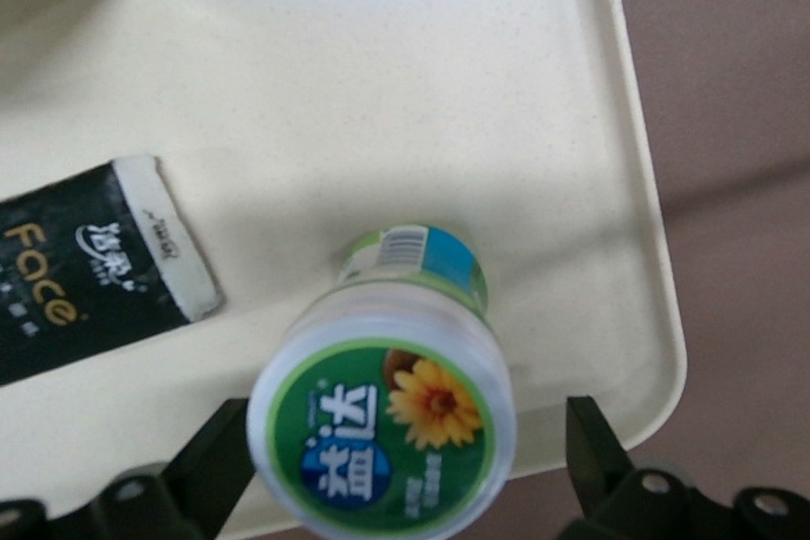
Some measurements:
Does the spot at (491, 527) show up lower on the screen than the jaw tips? yes
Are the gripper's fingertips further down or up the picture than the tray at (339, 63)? down
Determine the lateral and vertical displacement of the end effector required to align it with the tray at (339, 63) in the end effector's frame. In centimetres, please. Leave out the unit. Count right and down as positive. -2.5, -10.0
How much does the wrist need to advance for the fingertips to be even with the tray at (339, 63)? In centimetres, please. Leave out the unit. 2.7
